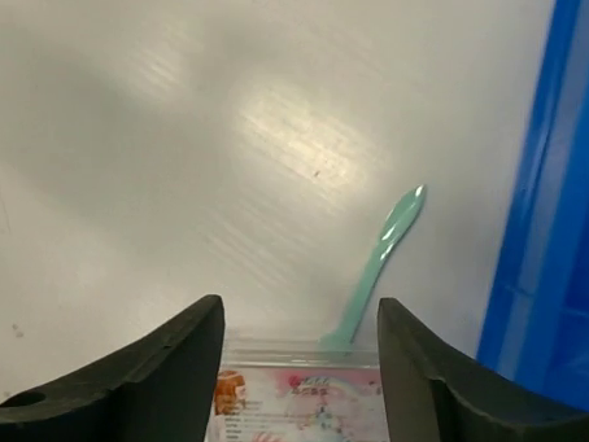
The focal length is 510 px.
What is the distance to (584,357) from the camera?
0.25 metres

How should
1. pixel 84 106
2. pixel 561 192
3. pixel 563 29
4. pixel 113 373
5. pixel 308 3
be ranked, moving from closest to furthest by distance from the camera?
pixel 113 373 < pixel 561 192 < pixel 563 29 < pixel 308 3 < pixel 84 106

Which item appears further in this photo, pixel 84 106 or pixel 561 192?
pixel 84 106

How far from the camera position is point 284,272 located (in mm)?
274

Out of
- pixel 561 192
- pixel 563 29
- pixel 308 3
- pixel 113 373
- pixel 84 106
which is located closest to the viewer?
pixel 113 373

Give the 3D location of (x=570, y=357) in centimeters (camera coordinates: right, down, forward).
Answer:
(13.9, 6.9, 24.7)

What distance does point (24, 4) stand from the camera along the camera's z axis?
293 millimetres

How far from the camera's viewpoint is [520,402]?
7.0cm

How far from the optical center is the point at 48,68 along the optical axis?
11.48 inches

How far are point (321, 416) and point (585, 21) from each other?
0.22m

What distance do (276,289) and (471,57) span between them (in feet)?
0.51

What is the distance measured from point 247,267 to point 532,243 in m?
0.14

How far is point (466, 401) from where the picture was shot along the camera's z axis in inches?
2.78

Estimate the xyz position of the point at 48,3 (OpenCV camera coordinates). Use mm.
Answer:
(-135, -120, 290)

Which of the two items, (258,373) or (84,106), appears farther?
(84,106)

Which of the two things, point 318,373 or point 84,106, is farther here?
point 84,106

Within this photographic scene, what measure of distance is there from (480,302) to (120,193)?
8.01 inches

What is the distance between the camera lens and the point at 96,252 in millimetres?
291

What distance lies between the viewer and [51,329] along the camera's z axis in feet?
0.98

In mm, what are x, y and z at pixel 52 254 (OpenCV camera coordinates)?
(-138, 19, 296)

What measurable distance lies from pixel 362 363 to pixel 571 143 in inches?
5.55

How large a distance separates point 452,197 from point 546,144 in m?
0.05

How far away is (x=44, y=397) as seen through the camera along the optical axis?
0.08 m
